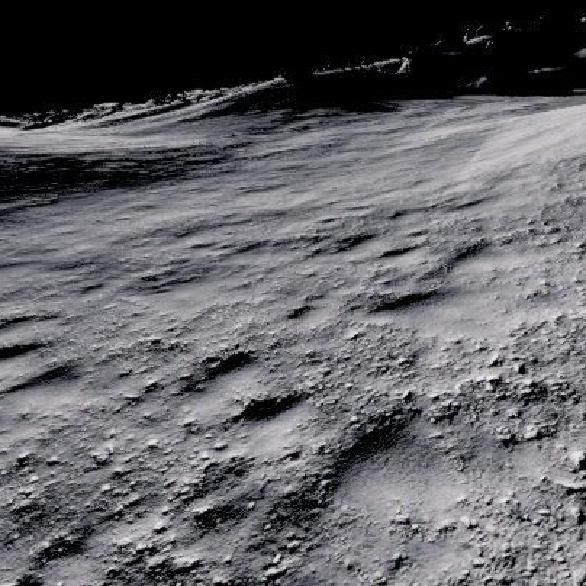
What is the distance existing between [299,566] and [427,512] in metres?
0.89

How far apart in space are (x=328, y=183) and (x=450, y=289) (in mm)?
7937

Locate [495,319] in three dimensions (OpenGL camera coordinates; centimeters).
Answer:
(221, -29, -492)

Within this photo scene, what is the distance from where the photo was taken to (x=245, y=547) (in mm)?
3050

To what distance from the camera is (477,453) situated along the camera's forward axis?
10.9 ft

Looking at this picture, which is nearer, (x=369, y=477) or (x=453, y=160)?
(x=369, y=477)

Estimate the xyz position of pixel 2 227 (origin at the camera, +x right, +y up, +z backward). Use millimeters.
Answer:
(-7621, 1716, -12789)

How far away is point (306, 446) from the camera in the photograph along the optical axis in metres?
3.79

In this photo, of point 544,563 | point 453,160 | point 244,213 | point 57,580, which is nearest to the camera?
point 544,563

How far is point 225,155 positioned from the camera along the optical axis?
1949 cm

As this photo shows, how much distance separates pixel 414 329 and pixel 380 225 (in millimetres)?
4260

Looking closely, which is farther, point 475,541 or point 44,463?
point 44,463

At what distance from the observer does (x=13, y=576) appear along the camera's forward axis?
3.21 metres

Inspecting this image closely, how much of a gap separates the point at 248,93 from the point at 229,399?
36193mm

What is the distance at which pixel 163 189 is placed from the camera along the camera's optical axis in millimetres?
14969

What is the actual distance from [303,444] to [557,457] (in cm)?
190

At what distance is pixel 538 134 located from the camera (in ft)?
42.9

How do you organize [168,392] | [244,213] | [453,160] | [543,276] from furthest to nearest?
[453,160]
[244,213]
[543,276]
[168,392]

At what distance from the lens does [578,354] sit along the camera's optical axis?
13.3 ft

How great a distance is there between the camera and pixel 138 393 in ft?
16.5

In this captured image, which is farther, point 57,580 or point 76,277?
point 76,277

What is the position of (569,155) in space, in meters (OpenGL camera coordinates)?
(6.17, 3.04, -10.11)

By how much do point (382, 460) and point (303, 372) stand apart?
5.17ft
